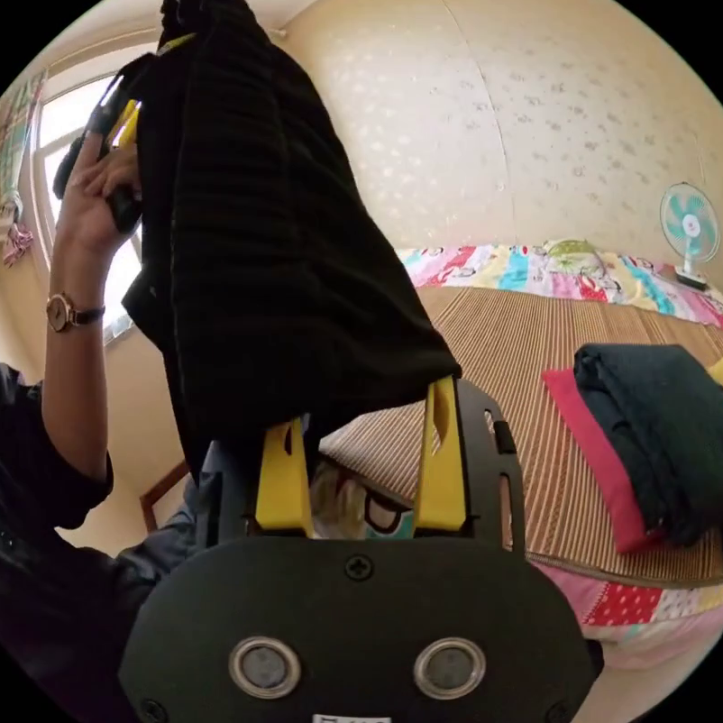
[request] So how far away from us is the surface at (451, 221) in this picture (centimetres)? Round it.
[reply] Approx. 143 centimetres
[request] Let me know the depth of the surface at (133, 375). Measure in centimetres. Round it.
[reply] Approx. 103 centimetres
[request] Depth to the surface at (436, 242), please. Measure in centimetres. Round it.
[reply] Approx. 155 centimetres
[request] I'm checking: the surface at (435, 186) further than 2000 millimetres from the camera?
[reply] No
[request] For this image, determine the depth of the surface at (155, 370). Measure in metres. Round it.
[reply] Approx. 1.12 metres
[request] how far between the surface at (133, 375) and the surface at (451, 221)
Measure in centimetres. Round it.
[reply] Approx. 208 centimetres
